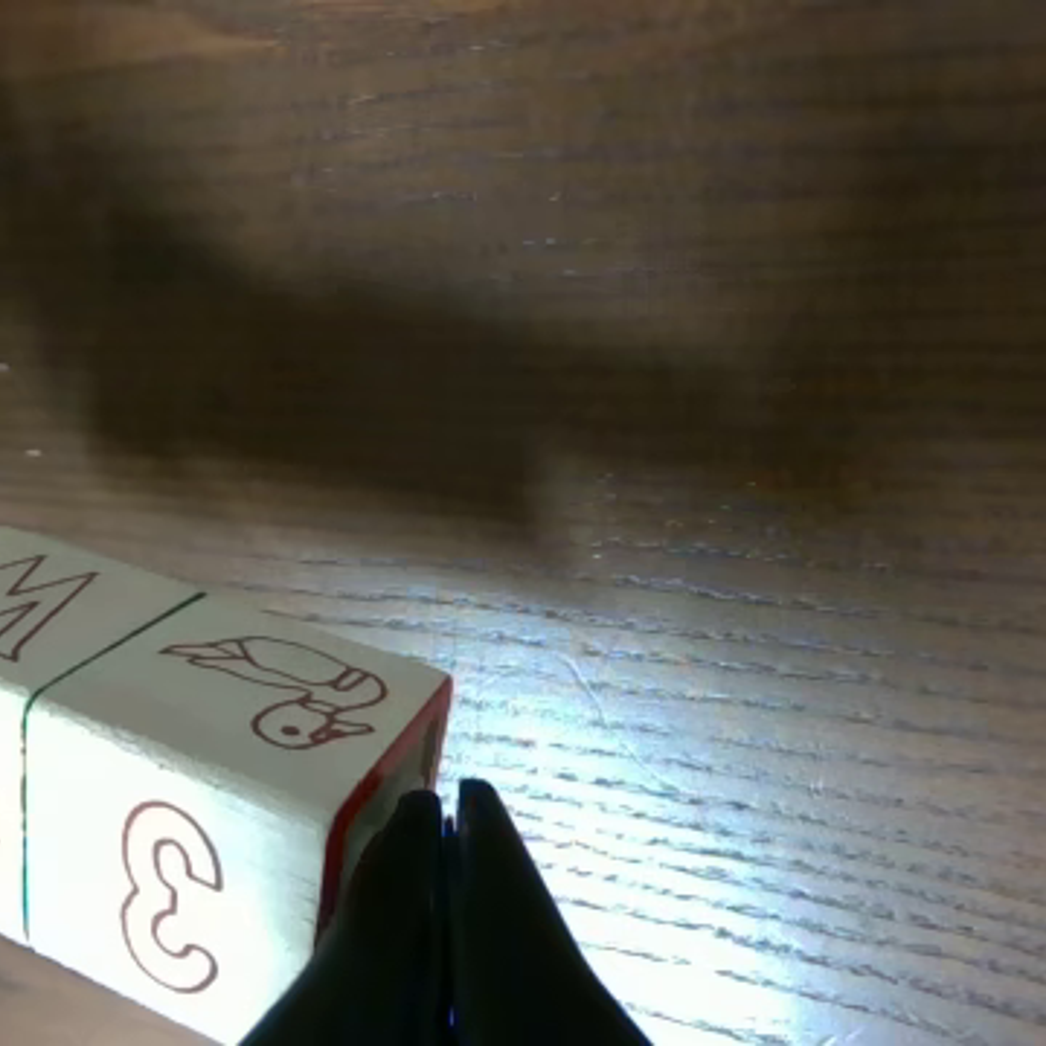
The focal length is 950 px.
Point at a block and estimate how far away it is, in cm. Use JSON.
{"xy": [233, 745], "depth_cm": 8.3}
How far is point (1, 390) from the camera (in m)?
0.177
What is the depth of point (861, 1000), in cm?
13.6
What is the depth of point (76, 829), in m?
0.085
